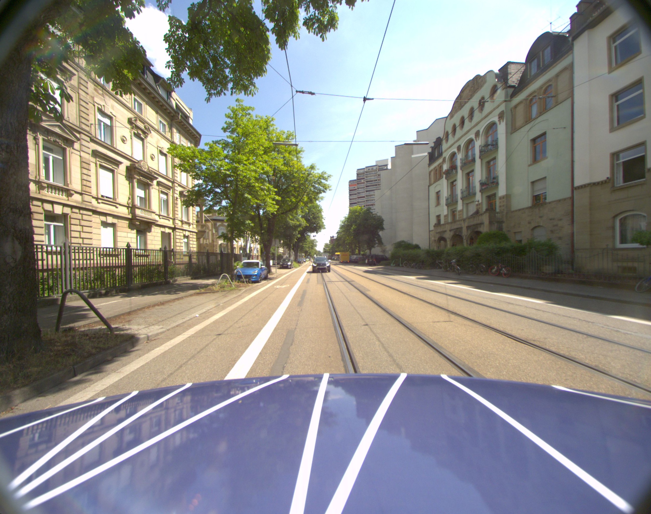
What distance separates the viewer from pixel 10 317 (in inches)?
120

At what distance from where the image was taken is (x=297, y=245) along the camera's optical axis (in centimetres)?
5123

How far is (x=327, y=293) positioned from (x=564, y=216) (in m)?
18.3

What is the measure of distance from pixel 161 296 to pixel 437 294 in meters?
11.8

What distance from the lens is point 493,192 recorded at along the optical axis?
22.0 metres

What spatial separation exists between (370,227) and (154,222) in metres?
36.8

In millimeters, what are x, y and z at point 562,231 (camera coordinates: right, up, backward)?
(16804, 1975, -16299)

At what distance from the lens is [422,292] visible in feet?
33.2

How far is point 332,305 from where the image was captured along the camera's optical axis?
7.58 metres

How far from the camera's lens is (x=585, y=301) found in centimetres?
784

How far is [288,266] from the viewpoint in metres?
33.0

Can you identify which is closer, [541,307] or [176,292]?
[541,307]

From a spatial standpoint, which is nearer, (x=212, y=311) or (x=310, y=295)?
(x=212, y=311)

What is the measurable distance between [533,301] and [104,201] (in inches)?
952

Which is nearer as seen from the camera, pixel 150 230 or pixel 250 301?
pixel 250 301

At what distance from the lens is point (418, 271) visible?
22480 millimetres

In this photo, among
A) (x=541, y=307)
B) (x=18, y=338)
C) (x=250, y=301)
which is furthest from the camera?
(x=250, y=301)

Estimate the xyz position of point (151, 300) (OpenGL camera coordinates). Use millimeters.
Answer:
(-6970, -1606, -9065)

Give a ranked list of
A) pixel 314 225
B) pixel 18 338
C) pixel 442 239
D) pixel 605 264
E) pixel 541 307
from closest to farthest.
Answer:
pixel 18 338 → pixel 541 307 → pixel 605 264 → pixel 442 239 → pixel 314 225

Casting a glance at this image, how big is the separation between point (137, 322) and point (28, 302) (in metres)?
3.24

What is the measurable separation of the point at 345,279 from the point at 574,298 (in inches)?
417

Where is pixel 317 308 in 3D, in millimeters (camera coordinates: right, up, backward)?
(-308, -1575, -7405)

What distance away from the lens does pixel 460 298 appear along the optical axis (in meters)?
8.47
